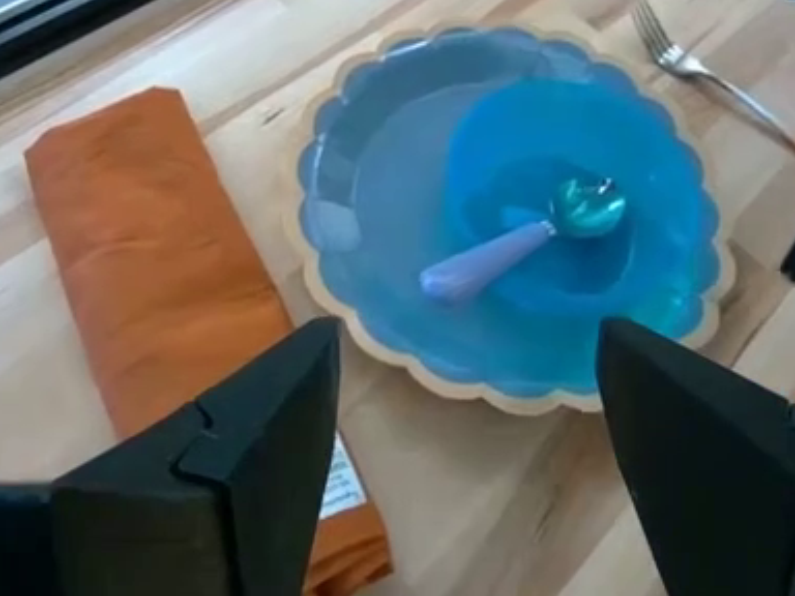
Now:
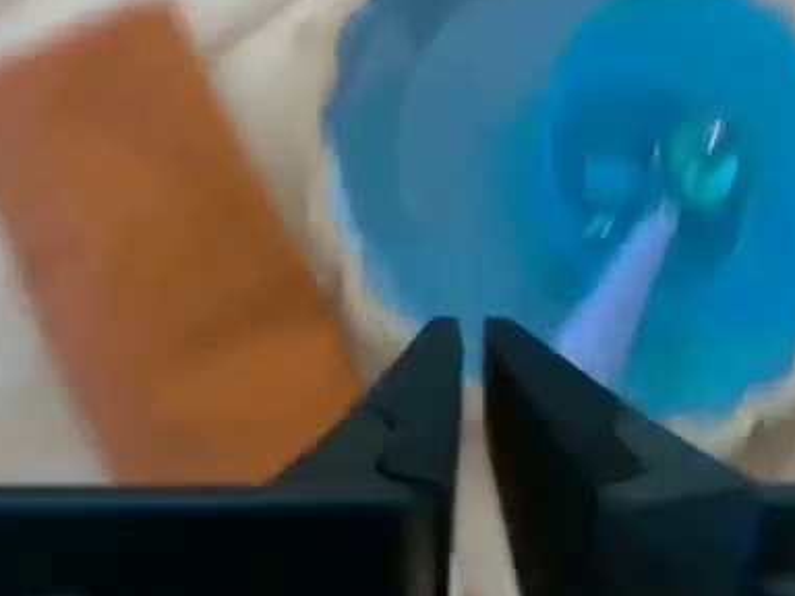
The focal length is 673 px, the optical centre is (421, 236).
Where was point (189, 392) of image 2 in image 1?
[165, 334]
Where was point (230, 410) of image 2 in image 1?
[194, 348]
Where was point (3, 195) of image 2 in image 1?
[52, 211]
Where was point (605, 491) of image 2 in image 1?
on the gripper
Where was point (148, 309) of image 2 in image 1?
[142, 280]
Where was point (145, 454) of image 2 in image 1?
[130, 377]
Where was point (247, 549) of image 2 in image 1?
on the gripper
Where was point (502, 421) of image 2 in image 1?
on the gripper
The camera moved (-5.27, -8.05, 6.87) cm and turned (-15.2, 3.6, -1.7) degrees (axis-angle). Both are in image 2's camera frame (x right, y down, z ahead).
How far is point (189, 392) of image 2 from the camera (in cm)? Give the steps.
Match in image 1: (165, 334)
Lens distortion: small
With the camera's turn undone = (165, 334) rotated by (15.2, -3.6, 1.7) degrees = (115, 146)
Disparity in y = 146 − 392 = -246 px
Pixels from centre = 146 − 236 = -90 px
Depth = (focal length × move down − pixels from centre × move ahead) / disparity = (673 × (-8.05) − (-90) × 6.87) / (-246) = (-5417.65 − (-618.3)) / (-246) = -4799.35 / (-246) = 19.5 cm
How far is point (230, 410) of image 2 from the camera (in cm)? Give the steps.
Match in image 1: (194, 348)
Lens distortion: small
With the camera's turn undone = (194, 348) rotated by (15.2, -3.6, 1.7) degrees = (147, 161)
Disparity in y = 161 − 410 = -249 px
Pixels from centre = 161 − 236 = -75 px
Depth = (focal length × move down − pixels from centre × move ahead) / disparity = (673 × (-8.05) − (-75) × 6.87) / (-249) = (-5417.65 − (-515.25)) / (-249) = -4902.4 / (-249) = 19.7 cm
